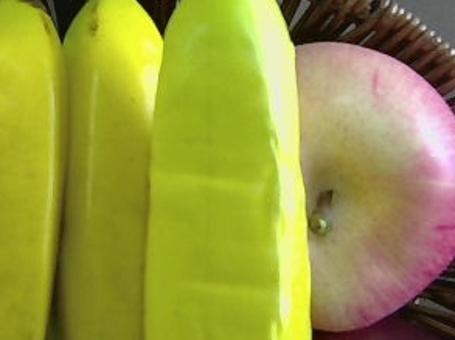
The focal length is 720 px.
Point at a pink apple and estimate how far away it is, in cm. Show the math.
Pixel: (384, 149)
Endpoints: (379, 53), (396, 309)
Size in the image = √((396 − 379)² + (309 − 53)²) = 257 px
Actual size ≈ 7.0 cm
Depth = focal length × actual size ÷ size in the image = 720 × 7.0 ÷ 257 = 19.6 cm
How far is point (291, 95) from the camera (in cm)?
16.8
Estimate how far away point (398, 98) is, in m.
0.189
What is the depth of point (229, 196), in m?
0.157
